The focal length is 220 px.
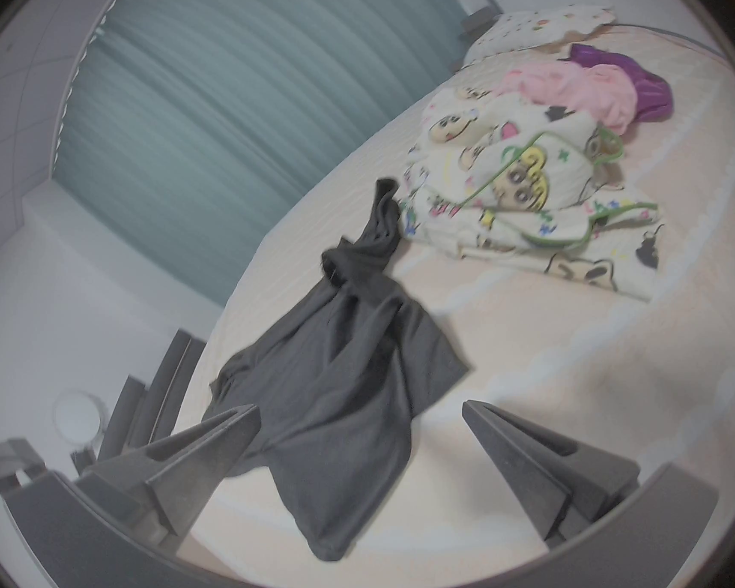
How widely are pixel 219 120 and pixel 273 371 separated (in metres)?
1.705

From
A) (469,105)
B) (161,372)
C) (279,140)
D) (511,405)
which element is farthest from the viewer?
(161,372)

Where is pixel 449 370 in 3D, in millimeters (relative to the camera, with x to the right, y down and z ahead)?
(52, 48, 133)

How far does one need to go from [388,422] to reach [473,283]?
0.123 m

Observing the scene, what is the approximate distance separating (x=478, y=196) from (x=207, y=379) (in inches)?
28.10

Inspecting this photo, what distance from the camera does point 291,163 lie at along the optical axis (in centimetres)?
134.7

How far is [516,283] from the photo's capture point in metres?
0.144

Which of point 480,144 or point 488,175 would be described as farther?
point 480,144

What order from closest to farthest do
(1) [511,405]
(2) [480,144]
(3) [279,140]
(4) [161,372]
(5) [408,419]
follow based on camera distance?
1. (1) [511,405]
2. (5) [408,419]
3. (2) [480,144]
4. (3) [279,140]
5. (4) [161,372]

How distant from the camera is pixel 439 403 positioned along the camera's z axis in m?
0.134

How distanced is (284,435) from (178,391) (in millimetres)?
2141

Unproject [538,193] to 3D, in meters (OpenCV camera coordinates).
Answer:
(0.106, -0.062, 0.111)

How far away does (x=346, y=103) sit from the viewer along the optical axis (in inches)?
44.19

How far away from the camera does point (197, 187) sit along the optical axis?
1341 millimetres

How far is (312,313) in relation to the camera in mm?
287

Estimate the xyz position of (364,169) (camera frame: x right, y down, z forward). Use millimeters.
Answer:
(-5, -378, 622)

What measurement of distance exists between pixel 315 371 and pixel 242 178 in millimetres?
1700

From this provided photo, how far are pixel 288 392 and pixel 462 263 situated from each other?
0.223 metres

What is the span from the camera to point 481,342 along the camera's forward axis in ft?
0.459

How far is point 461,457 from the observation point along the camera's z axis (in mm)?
105

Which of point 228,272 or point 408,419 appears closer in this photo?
point 408,419

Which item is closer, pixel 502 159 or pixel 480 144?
pixel 502 159

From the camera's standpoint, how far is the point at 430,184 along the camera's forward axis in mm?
198
